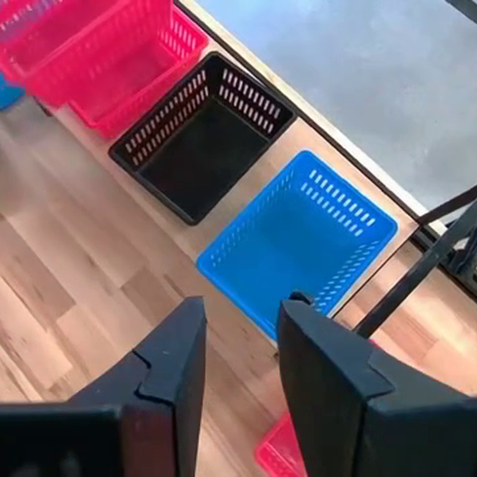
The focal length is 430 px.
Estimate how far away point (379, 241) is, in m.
0.388
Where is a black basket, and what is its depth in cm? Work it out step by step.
Pixel: (202, 139)
Edge pixels: (149, 190), (253, 79)
Span in pixels = √((253 - 149)² + (190 - 79)²) = 152 px
True span ≈ 15.5 cm
Distance from the camera = focal length · true span / span in pixels = 430 · 15.5 / 152 = 43.8 cm
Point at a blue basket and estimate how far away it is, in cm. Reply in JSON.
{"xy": [302, 245], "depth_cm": 44.5}
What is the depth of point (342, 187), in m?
0.398
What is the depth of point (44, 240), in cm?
47.9
